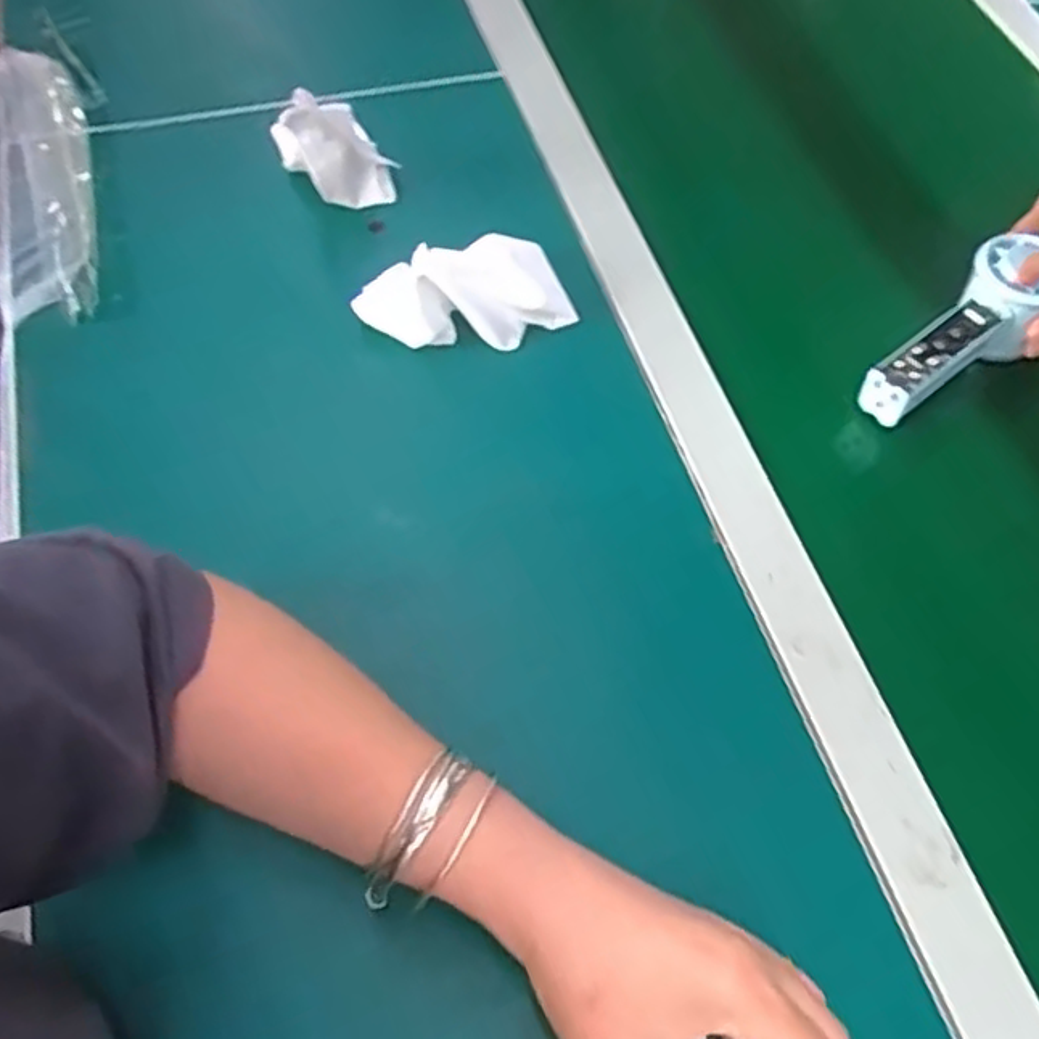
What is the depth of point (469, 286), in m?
0.533
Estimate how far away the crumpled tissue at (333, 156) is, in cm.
59.0
